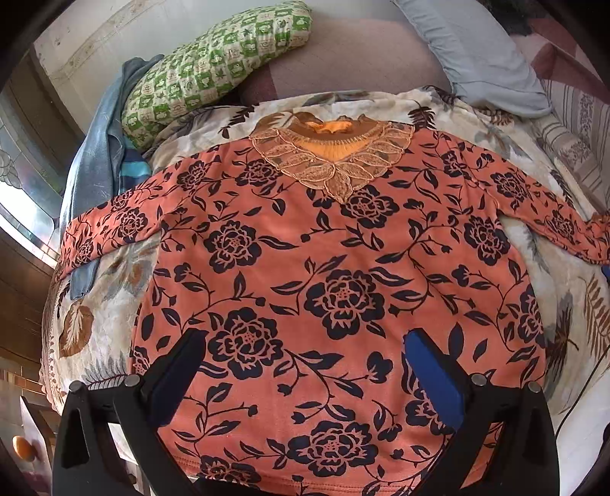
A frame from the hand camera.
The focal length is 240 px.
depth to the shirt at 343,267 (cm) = 24.0
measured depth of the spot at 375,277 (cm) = 22.8
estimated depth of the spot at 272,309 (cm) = 22.5
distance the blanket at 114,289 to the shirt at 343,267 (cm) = 34.8
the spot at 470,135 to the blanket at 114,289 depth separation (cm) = 5.0
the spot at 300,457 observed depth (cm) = 15.9
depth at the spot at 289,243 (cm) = 26.8
